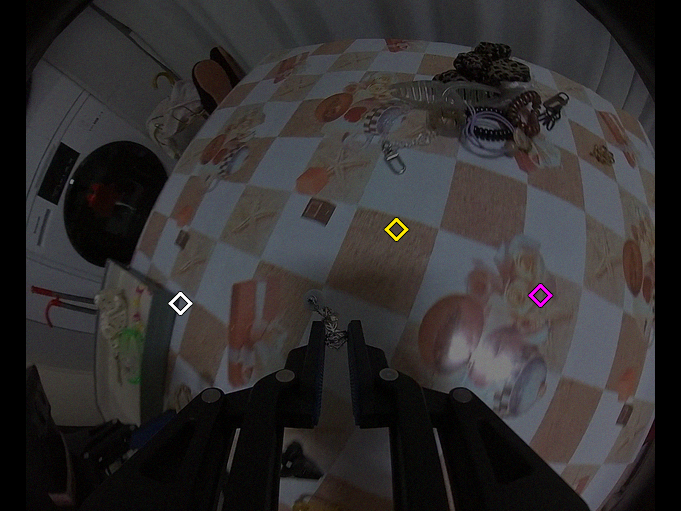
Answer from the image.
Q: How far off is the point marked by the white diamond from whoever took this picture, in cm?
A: 22.6
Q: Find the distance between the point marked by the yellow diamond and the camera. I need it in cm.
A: 16.8
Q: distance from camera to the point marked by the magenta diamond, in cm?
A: 12.1
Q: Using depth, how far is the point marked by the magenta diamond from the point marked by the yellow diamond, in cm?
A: 11.8
